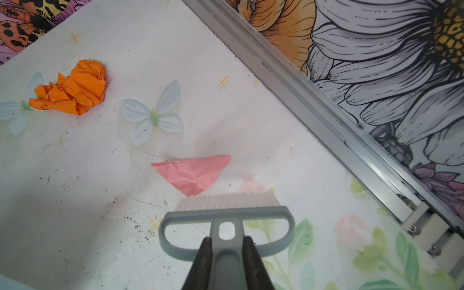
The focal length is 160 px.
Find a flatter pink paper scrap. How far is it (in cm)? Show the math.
Pixel: (192, 174)
Endpoints: (190, 159), (195, 195)
Size in the image = sqrt((195 - 190)^2 + (195 - 159)^2) = 36 px
Actual size: about 4.9 cm
Distance from the camera = focal length * actual size / size in the image = 160 * 4.9 / 36 = 21.8 cm
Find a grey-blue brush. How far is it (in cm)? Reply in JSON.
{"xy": [228, 266], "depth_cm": 7.1}
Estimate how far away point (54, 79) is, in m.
0.295
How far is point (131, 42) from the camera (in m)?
0.299
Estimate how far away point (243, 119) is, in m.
0.251
